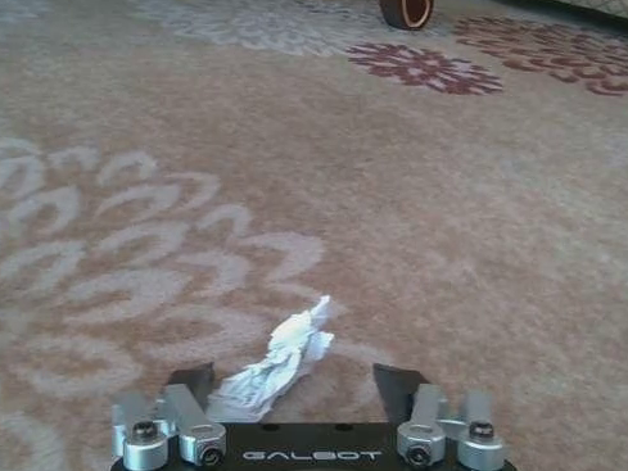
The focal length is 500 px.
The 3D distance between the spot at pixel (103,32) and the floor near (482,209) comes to five hundred nine millimetres.
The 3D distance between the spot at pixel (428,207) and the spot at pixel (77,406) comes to two hundred seventy-three millimetres.
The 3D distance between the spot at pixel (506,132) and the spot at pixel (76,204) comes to four hundred twenty-two millimetres.
